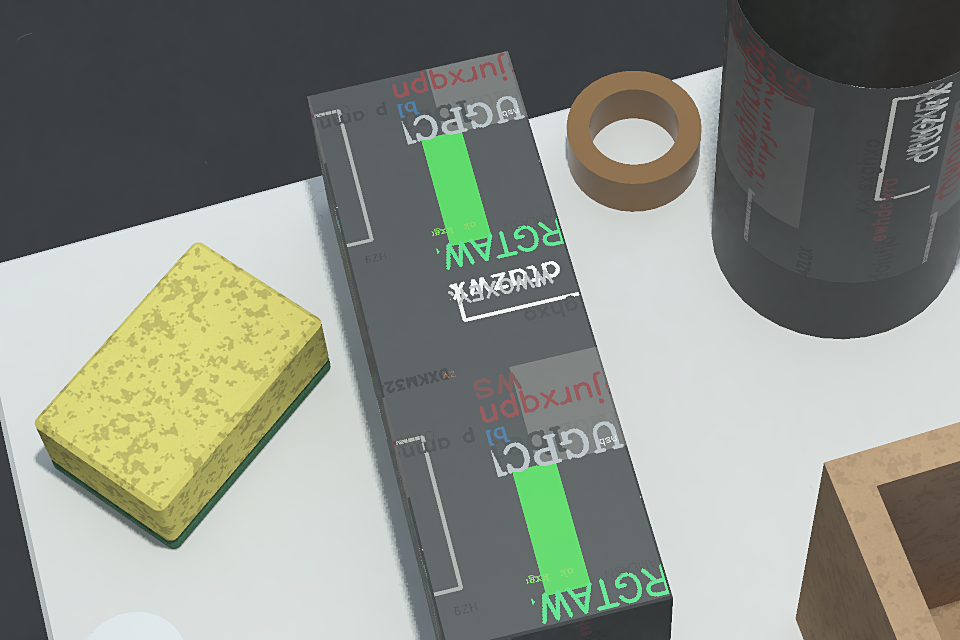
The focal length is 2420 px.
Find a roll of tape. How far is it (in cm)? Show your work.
Pixel: (630, 104)
Edges: (634, 71), (634, 211)
Span in pixels = 211 − 71 = 140 px
True span ≈ 5.2 cm
Distance = focal length × true span ÷ span in pixels = 2420 × 5.2 ÷ 140 = 89.9 cm
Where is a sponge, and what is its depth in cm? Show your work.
Pixel: (185, 394)
Edges: (96, 496), (272, 288)
Span in pixels = √((272 − 96)² + (496 − 288)²) = 272 px
True span ≈ 9.2 cm
Distance = focal length × true span ÷ span in pixels = 2420 × 9.2 ÷ 272 = 81.9 cm
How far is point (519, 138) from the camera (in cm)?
80.5
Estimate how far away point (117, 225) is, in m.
1.65
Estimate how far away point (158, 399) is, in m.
0.81
